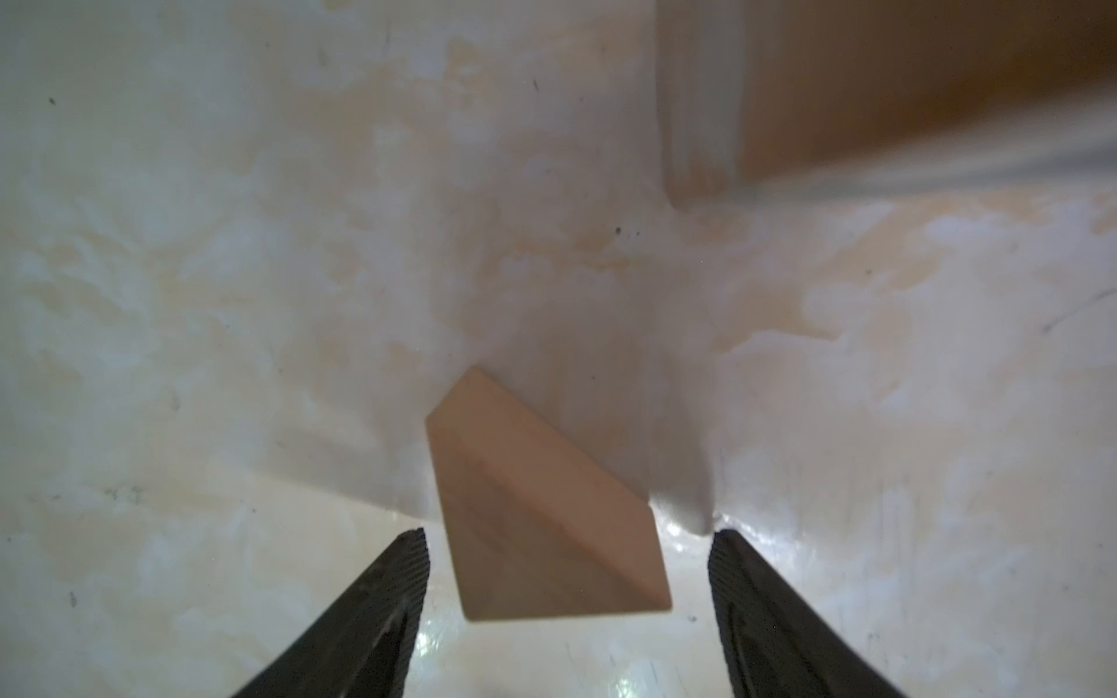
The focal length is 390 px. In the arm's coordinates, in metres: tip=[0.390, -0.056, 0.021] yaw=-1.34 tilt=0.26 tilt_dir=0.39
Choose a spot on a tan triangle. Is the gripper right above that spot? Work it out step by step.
Tan triangle: at (552, 536)
Going straight down, the gripper lands at: (561, 555)
Gap right in the image ~ -0.001 m
Gap up in the image ~ 0.020 m
Image right, in the arm's axes = (cos(yaw), sin(yaw)) = (cos(-1.34), sin(-1.34)) = (0.229, -0.973)
Image up, in the arm's axes = (-sin(yaw), cos(yaw)) = (0.973, 0.229)
Move = gap right * image right + gap up * image up = -0.001 * (0.229, -0.973) + 0.020 * (0.973, 0.229) = (0.019, 0.006) m
Goal = tip + move = (0.390, -0.056) + (0.019, 0.006) = (0.409, -0.050) m
Length of the move = sqrt(0.019**2 + 0.006**2) = 0.01992 m
Lined up (within 0.02 m)? 0.01992 < 0.02, so yes
